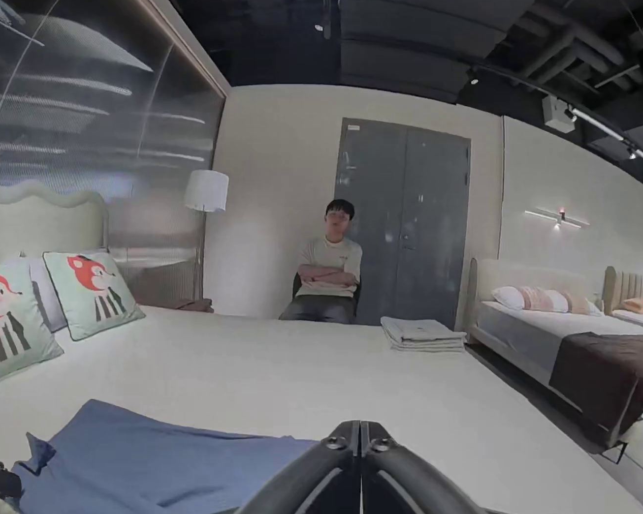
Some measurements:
<question>Between point <476, 122> and point <174, 131>, what's closest to the camera?</question>
<answer>point <174, 131></answer>
<question>What distance separates point <476, 122> from point <174, 131>? Measure in feet. Leave out the unit.</question>
<answer>10.3</answer>
<question>Does point <473, 279> lie beyond 4.2 feet of the camera?</question>
<answer>yes</answer>
<question>Check whether the distance from the camera to point <335, 160> is below 4 feet.</question>
<answer>no</answer>
<question>Which one's further back, point <612, 341> or point <252, 271>?</question>
<answer>point <252, 271></answer>
<question>please estimate depth for point <436, 212>
Measure in feet. Leave out the unit.</question>
<answer>9.1</answer>
<question>Quick check: how far is point <473, 279> from point <436, 212>? Measure in feet. Leave out the unit.</question>
<answer>2.7</answer>
<question>Distance from point <335, 160> to point <612, 341>? Measure in feet. Leave out the unit.</question>
<answer>9.3</answer>
